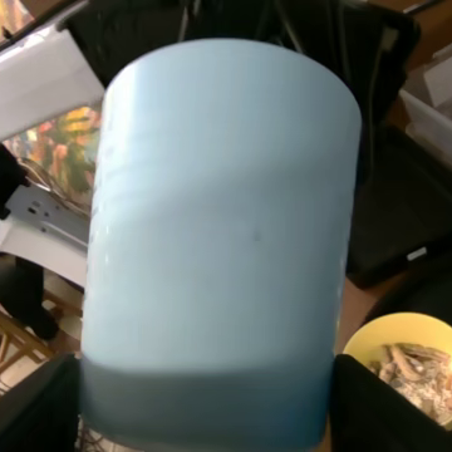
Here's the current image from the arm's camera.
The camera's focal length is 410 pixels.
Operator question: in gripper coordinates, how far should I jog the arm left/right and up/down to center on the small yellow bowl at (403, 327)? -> right by 20.9 centimetres; down by 20.1 centimetres
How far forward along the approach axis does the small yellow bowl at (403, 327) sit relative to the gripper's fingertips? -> approximately 26.9 centimetres
